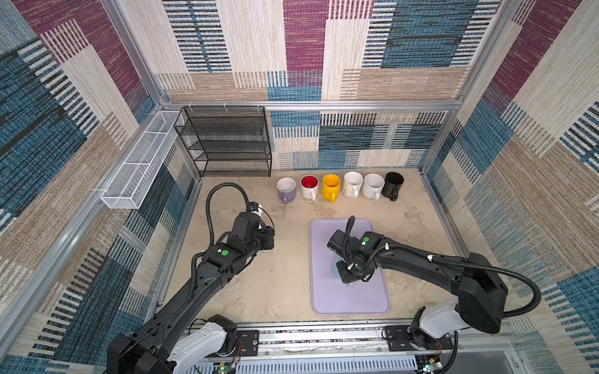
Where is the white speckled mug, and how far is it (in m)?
(373, 183), 1.111 m
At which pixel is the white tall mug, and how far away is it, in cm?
(353, 179), 107.8 cm
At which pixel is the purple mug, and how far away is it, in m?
(286, 186), 1.097 m
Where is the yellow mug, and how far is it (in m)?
(331, 182), 1.092 m
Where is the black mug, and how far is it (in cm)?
(393, 180), 107.0 cm
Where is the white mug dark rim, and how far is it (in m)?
(309, 183), 1.109 m
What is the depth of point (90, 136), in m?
0.641
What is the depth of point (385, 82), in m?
0.917
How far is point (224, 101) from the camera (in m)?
0.947
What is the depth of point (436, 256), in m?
0.496
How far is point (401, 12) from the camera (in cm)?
73.7
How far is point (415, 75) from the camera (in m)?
0.900
